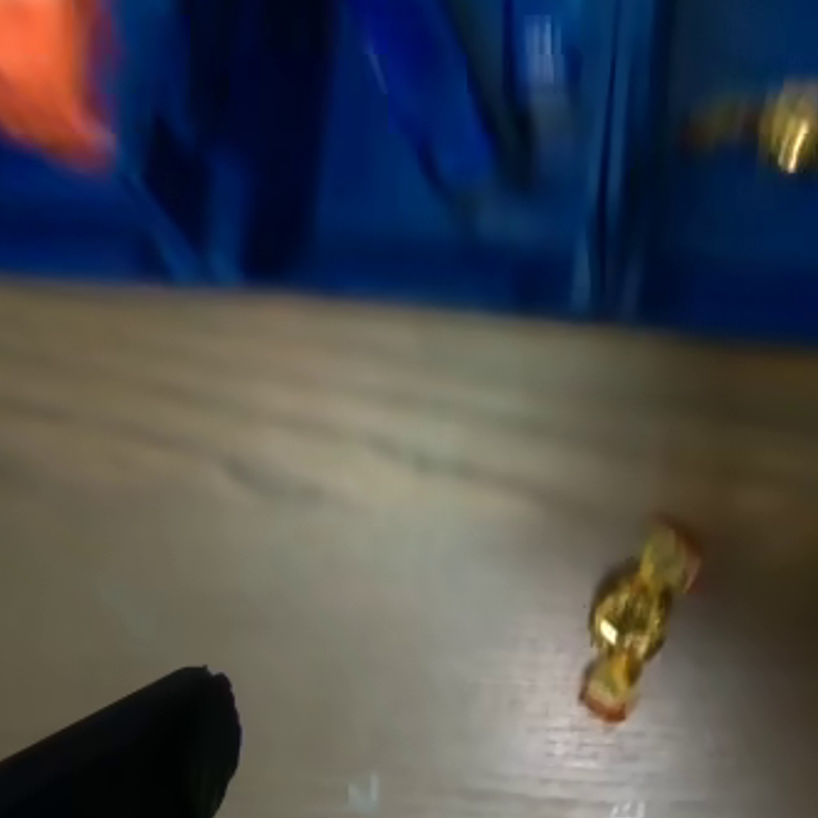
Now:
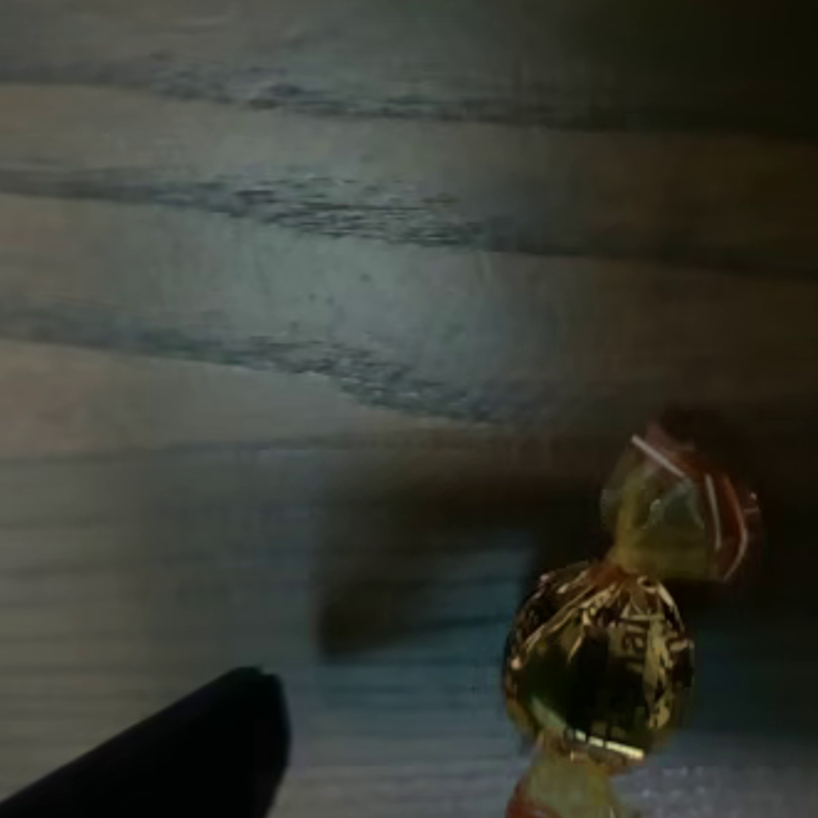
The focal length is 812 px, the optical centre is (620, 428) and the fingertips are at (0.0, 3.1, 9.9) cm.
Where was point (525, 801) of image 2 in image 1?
[589, 690]
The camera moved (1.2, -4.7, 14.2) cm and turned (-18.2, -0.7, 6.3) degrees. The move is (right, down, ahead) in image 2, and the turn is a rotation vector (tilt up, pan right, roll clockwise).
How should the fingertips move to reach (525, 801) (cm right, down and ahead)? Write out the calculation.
Match in image 1: (589, 690)
Lens distortion: small
Corrected for the turn = (589, 690) rotated by (18.2, 0.7, -6.3) degrees = (614, 425)
Parallax in y = 425 − 801 = -376 px
Pixels from centre = 425 − 428 = -3 px
Depth = (focal length × move down − pixels from centre × move ahead) ÷ parallax = (812 × (-4.7) − (-3) × 14.2) ÷ (-376) = (-3816.4 − (-42.6)) ÷ (-376) = -3773.8 ÷ (-376) = 10.0 cm
Right of the camera = (x − centre x) × depth ÷ focal length = (525 − 620) × 10.0 ÷ 812 = -1.2 cm
Down from the camera = (y − centre y) × depth ÷ focal length = (801 − 428) × 10.0 ÷ 812 = 4.6 cm
Offset = (right, down, depth) − fingertips = (-1.2, 4.6, 10.0) − (0.0, 3.1, 9.9) = (-1.2, 1.5, 0.1) cm
Between the fingers? maybe
